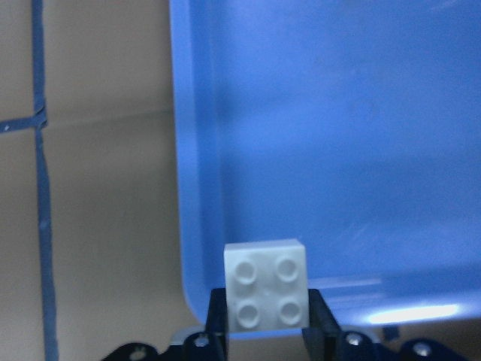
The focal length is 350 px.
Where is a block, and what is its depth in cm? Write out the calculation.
Location: (266, 274)
Edges: (263, 242), (269, 329)
Size in pixels = sqrt((269 - 263)**2 + (329 - 242)**2) = 87 px
Physical size ~ 3.3 cm
Distance = focal length * physical size / size in pixels = 350 * 3.3 / 87 = 13.3 cm
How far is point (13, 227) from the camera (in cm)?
24.0
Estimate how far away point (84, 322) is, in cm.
23.0
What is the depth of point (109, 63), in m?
0.253
